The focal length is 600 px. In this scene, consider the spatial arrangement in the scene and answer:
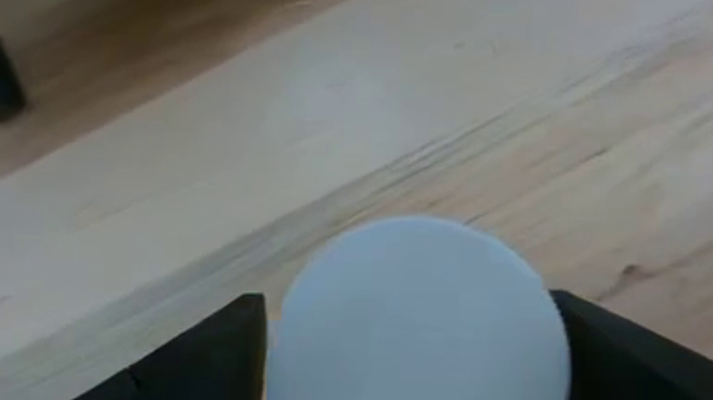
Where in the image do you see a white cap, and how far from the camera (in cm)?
[415, 365], 9.6 cm

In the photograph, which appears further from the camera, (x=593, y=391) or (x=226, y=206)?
(x=226, y=206)

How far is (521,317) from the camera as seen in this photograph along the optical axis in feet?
0.309

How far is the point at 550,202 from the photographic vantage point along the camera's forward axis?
0.158 meters

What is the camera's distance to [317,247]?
0.161 m

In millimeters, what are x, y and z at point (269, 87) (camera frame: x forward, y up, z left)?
(164, 31, 24)

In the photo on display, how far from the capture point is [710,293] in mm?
155

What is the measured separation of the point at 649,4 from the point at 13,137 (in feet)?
0.584

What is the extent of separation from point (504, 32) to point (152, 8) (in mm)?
97

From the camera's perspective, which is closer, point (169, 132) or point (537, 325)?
point (537, 325)

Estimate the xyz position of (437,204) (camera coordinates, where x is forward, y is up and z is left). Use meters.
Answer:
(0.160, -0.001, -0.022)

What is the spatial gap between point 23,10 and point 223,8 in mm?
54

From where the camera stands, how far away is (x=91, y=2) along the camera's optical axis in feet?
0.554

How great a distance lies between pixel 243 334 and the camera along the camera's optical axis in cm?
8.7

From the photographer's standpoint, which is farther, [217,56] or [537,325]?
[217,56]

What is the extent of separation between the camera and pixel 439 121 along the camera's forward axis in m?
0.161

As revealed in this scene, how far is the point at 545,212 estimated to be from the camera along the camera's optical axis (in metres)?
0.158

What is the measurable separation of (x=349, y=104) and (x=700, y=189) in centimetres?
9.5
